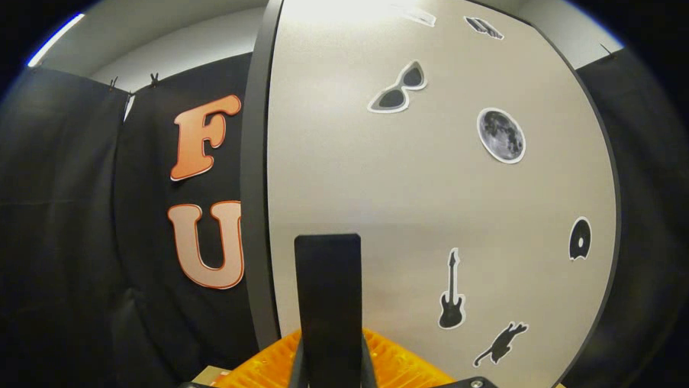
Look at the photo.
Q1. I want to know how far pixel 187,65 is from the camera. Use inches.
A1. About 30.5 inches.

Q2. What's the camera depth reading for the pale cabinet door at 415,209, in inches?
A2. About 5.4 inches.

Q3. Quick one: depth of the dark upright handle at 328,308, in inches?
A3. About 3.9 inches.

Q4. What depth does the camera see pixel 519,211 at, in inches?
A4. About 5.4 inches.

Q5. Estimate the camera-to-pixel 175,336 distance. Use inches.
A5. About 23.1 inches.

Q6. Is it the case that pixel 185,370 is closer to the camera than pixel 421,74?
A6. No.

